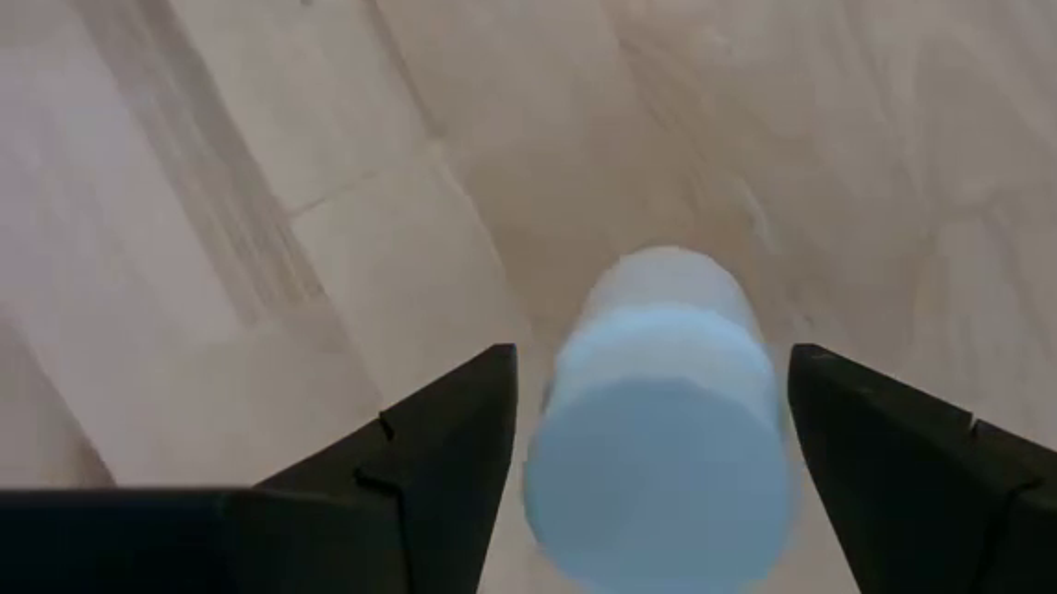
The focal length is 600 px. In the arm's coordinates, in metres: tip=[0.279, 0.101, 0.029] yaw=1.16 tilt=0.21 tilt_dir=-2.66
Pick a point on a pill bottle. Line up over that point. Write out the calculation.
Pill bottle: pixel (659, 419)
Spot straight below the gripper: (650, 366)
Error right in the image ≈ 0.003 m
Error up in the image ≈ 0.001 m
Image right, in the arm's axes = (cos(yaw), sin(yaw)) = (cos(1.16), sin(1.16)) = (0.399, 0.917)
Image up, in the arm's axes = (-sin(yaw), cos(yaw)) = (-0.917, 0.399)
Move = error right · image right + error up · image up = 0.003 · (0.399, 0.917) + 0.001 · (-0.917, 0.399) = (0.000, 0.003) m
New position = tip + move = (0.279, 0.101) + (0.000, 0.003) = (0.279, 0.104) m
Length of the move = √(0.000² + 0.003²) = 0.003 m
Lined up already (within 0.02 m)? 0.003 < 0.02, so yes
